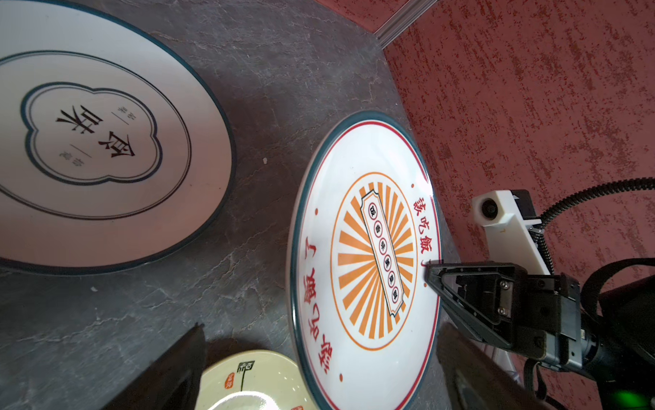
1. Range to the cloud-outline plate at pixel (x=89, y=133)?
I'd say 16.6 centimeters.
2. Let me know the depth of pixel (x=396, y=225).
19.4 centimeters from the camera.
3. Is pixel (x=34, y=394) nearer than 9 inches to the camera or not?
Yep
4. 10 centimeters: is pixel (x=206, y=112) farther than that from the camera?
Yep
